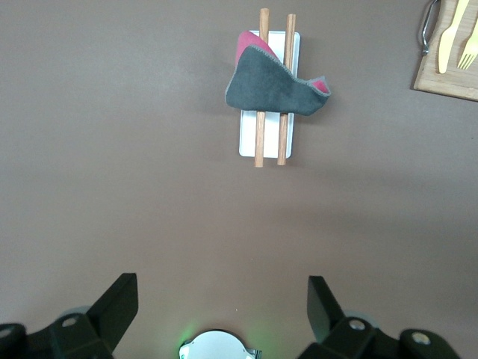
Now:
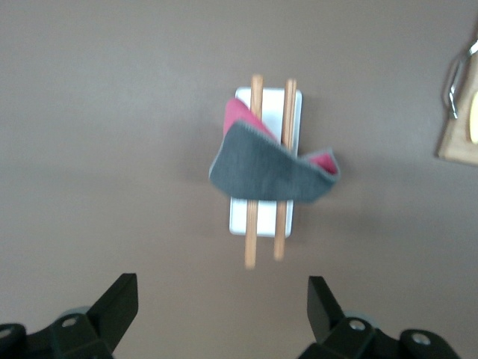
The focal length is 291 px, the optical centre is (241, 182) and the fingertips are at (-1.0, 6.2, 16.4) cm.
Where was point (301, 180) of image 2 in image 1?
[299, 95]
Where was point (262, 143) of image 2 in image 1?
[269, 62]
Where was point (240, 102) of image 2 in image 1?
[250, 33]
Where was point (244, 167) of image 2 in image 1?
[254, 82]
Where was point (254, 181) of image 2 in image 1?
[263, 93]
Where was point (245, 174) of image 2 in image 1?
[255, 88]
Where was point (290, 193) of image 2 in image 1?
[291, 105]
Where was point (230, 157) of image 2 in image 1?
[243, 76]
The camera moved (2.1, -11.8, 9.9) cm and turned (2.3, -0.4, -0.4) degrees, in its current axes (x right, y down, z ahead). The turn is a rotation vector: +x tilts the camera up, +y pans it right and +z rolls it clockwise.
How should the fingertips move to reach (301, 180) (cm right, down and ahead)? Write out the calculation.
Match in image 1: (299, 95)
Lens distortion: small
With the camera's turn undone = (299, 95) rotated by (-2.3, 0.4, 0.4) degrees = (301, 108)
Disparity in y = 108 - 180 = -72 px
Pixels from centre = 108 - 182 = -74 px
Depth = (focal length * move down - pixels from centre * move ahead) / disparity = (291 * (-11.8) - (-74) * 9.9) / (-72) = (-3433.8 - (-732.6)) / (-72) = -2701.2 / (-72) = 37.5 cm
Right of the camera = (x - centre x) * depth / focal length = (301 - 241) * 37.5 / 291 = 7.7 cm
Down from the camera = (y - centre y) * depth / focal length = (180 - 182) * 37.5 / 291 = -0.3 cm
Offset = (right, down, depth) - fingertips = (7.7, -0.3, 37.5) - (-1.0, 6.2, 16.4) = (8.7, -6.5, 21.1) cm
Would the fingertips close on that exact spot? no
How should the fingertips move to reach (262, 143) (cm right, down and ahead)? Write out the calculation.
Match in image 1: (269, 62)
Lens distortion: small
With the camera's turn undone = (269, 62) rotated by (-2.3, 0.4, 0.4) degrees = (271, 76)
Disparity in y = 76 - 143 = -67 px
Pixels from centre = 76 - 182 = -106 px
Depth = (focal length * move down - pixels from centre * move ahead) / disparity = (291 * (-11.8) - (-106) * 9.9) / (-67) = (-3433.8 - (-1049.4)) / (-67) = -2384.4 / (-67) = 35.6 cm
Right of the camera = (x - centre x) * depth / focal length = (262 - 241) * 35.6 / 291 = 2.6 cm
Down from the camera = (y - centre y) * depth / focal length = (143 - 182) * 35.6 / 291 = -4.8 cm
Offset = (right, down, depth) - fingertips = (2.6, -4.8, 35.6) - (-1.0, 6.2, 16.4) = (3.6, -11.0, 19.2) cm
Would the fingertips close on that exact spot? no
